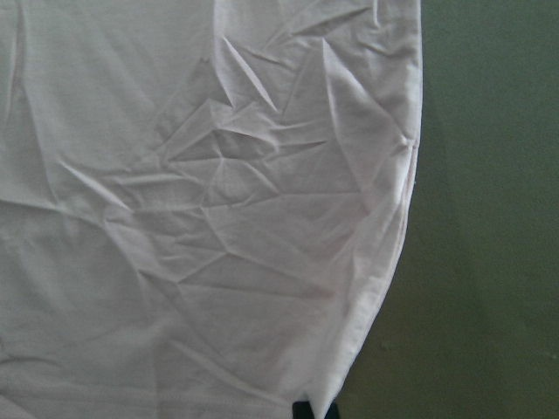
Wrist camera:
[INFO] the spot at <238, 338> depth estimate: 20.7 centimetres
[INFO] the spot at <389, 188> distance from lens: 20.0 centimetres
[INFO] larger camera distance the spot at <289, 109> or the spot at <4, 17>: the spot at <4, 17>
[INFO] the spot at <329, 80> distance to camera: 21.2 centimetres
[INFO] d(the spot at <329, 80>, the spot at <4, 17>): 20.7 centimetres
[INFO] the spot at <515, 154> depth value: 19.4 centimetres
